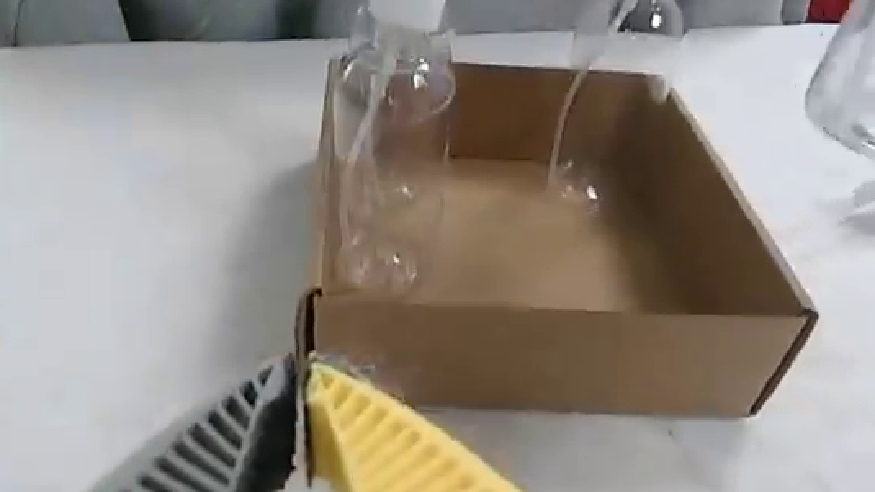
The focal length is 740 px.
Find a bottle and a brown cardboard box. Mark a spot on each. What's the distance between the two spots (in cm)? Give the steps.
Bottle: at (393, 95), depth: about 27.6 cm
Brown cardboard box: at (684, 342), depth: about 25.7 cm
Difference across the image: about 13.4 cm
Depth difference = 27.6 - 25.7 = 1.9 cm
Total distance = sqrt(difference across the image^2 + depth difference^2) = sqrt(13.4^2 + 1.9^2) = 13.5 cm
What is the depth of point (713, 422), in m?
0.281
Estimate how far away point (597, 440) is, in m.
0.273
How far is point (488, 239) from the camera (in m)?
0.373
